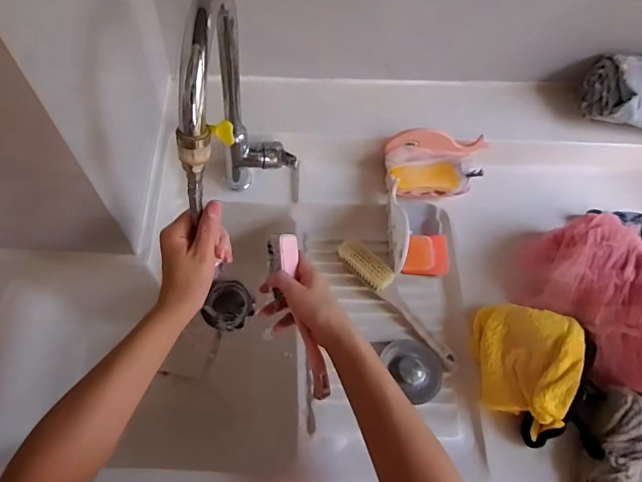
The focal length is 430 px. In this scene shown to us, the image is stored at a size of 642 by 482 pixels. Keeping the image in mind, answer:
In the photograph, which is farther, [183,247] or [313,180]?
[313,180]

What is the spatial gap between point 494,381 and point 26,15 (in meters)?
0.630

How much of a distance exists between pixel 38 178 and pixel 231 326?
47.2cm

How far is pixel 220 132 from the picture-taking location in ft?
1.254

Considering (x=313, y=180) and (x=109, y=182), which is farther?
(x=313, y=180)

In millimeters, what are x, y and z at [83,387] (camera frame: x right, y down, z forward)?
(-233, 143, 391)

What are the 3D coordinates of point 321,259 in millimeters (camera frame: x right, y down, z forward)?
(-4, 28, 689)

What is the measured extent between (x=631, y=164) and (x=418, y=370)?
0.534 meters

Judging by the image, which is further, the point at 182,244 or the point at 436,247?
the point at 436,247

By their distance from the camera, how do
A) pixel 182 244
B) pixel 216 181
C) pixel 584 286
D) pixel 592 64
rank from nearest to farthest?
pixel 182 244 < pixel 584 286 < pixel 216 181 < pixel 592 64

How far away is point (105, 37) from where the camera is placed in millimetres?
420

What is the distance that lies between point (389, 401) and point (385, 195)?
1.160 ft

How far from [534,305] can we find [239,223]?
506 mm

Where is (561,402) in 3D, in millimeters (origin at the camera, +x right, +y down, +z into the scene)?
(266, 183, 540)

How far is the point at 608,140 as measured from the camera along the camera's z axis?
2.677 ft

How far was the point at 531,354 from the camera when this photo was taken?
58.4 centimetres

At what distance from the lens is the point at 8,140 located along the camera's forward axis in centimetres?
68.3

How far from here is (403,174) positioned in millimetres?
711

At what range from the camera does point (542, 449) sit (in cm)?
59.6

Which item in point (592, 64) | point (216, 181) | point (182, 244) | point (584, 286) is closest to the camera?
point (182, 244)

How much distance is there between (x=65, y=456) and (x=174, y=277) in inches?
7.47

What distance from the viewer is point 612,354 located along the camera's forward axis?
1.987ft

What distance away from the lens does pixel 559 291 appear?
0.632 metres
